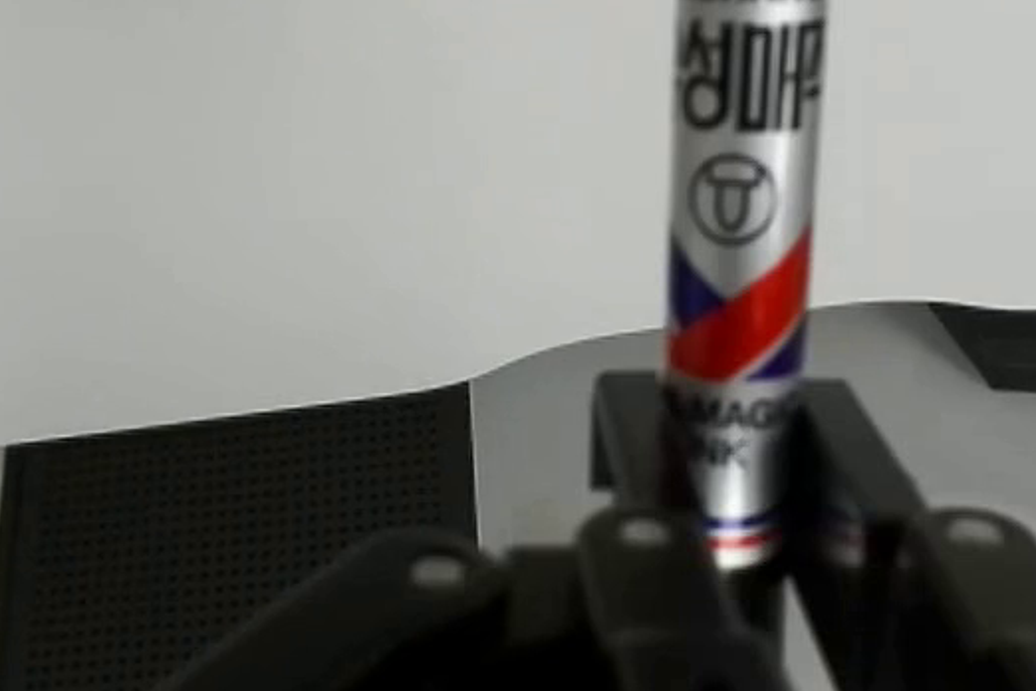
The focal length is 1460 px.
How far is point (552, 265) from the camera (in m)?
0.553
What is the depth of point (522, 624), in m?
0.123
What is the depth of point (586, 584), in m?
0.121
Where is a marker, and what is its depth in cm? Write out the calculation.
Pixel: (733, 76)
Edges: (675, 71), (822, 79)
Size in the image = sqrt((822 - 675)^2 + (79 - 71)^2) = 147 px
Real size: about 1.5 cm
Depth = focal length * real size / size in the image = 1460 * 1.5 / 147 = 14.9 cm
